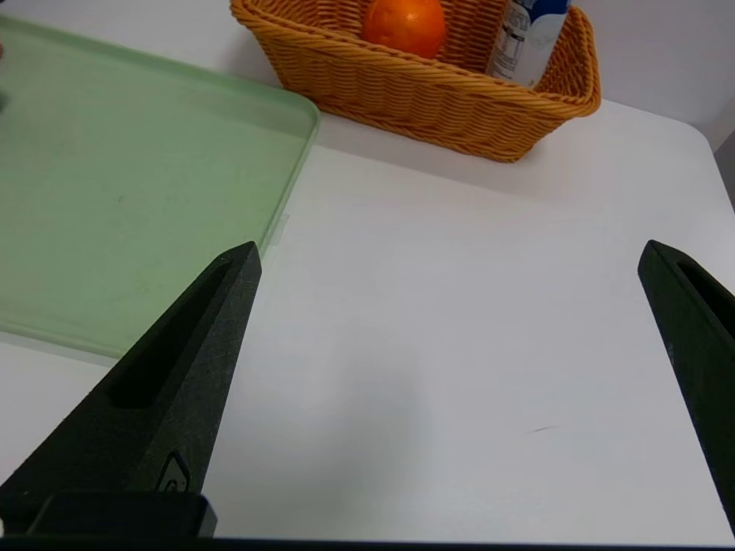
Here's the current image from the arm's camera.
### Would pixel (485, 121) be farther from the viewpoint than pixel (187, 255)? (Y/N)
Y

### Compare the depth of pixel (698, 503) and pixel (718, 349). Which is farther?
pixel (698, 503)

### Who's farther from the camera here, pixel (412, 526) or pixel (723, 242)?
pixel (723, 242)

